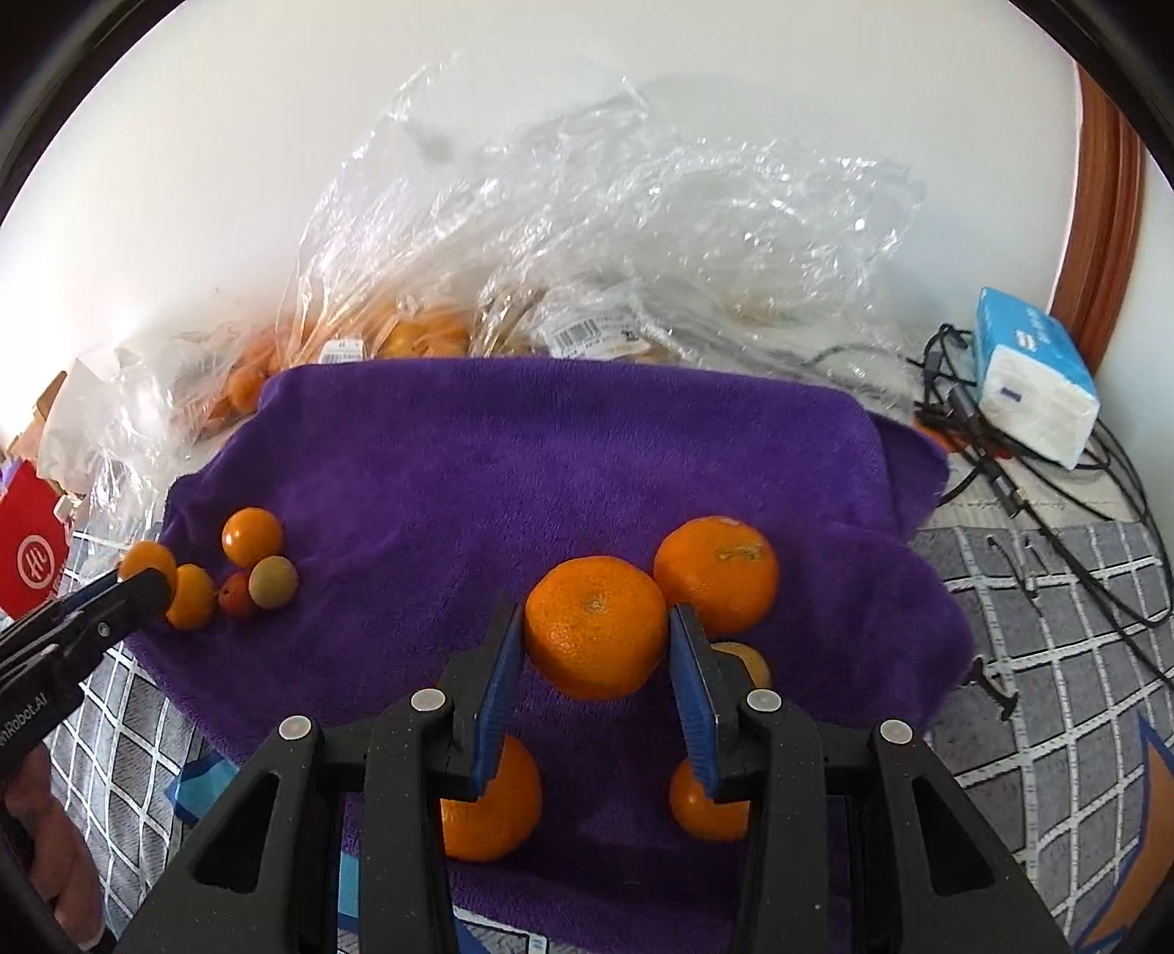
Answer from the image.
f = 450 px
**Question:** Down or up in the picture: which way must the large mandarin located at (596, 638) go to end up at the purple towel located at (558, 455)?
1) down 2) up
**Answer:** 2

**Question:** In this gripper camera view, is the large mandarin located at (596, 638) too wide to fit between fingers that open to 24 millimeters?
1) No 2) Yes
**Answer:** 2

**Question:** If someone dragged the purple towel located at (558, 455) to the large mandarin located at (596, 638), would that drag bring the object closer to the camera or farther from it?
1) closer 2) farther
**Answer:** 1

